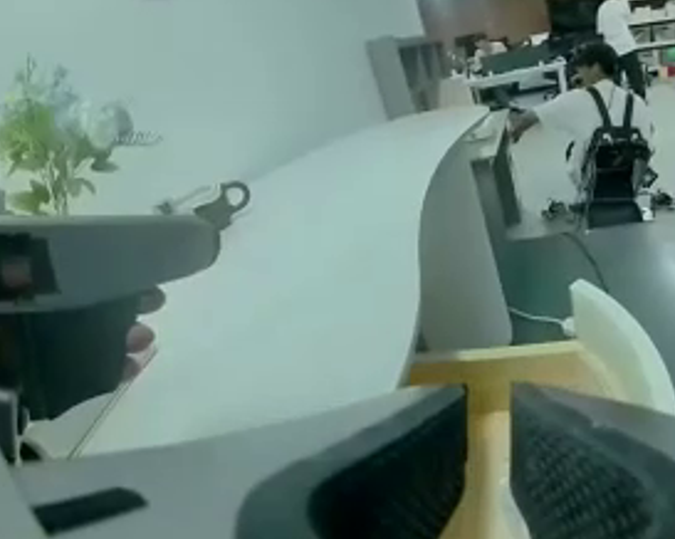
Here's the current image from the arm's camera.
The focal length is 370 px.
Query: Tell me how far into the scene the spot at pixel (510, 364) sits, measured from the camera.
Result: 37 centimetres.
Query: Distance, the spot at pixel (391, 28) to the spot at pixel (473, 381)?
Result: 191 centimetres.
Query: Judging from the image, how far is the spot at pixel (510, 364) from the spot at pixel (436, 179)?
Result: 31 centimetres.
